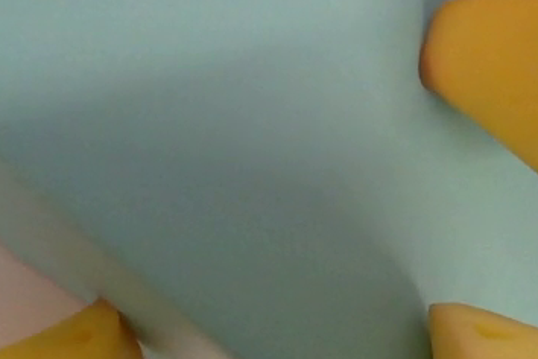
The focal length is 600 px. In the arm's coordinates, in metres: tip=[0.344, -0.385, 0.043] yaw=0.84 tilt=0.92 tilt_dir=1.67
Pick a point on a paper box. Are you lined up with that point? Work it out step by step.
Paper box: at (215, 57)
Where the gripper would land if lowered vertically: (282, 338)
Offset right in the picture: about -0.024 m
Offset up in the picture: about 0.039 m
Picture right, in the arm's axes = (cos(yaw), sin(yaw)) = (cos(0.84), sin(0.84)) = (0.667, 0.745)
Picture up, in the arm's axes = (-sin(yaw), cos(yaw)) = (-0.745, 0.667)
Move = offset right * picture right + offset up * picture up = -0.024 * (0.667, 0.745) + 0.039 * (-0.745, 0.667) = (-0.045, 0.008) m
Target = tip + move = (0.344, -0.385) + (-0.045, 0.008) = (0.299, -0.377) m
Distance to move = sqrt((-0.045)^2 + 0.008^2) = 0.046 m
Lined up (within 0.02 m)? 0.046 >= 0.02, so no
